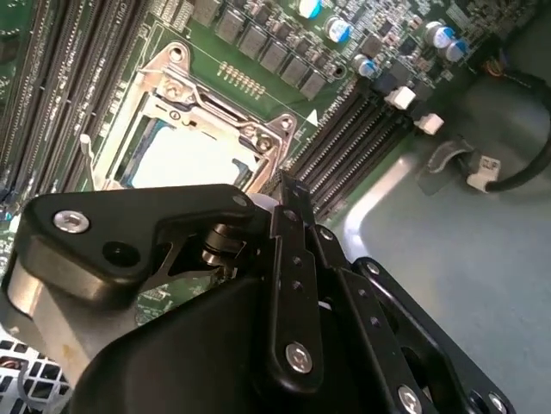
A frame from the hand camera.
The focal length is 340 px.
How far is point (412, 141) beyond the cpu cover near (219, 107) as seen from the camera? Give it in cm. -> 2.4 cm.
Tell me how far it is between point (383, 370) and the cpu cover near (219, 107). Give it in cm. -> 12.1 cm.
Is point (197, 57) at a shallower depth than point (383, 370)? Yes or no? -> No.
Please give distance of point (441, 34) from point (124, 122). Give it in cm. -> 13.9 cm.
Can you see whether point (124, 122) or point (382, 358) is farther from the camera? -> Point (124, 122).
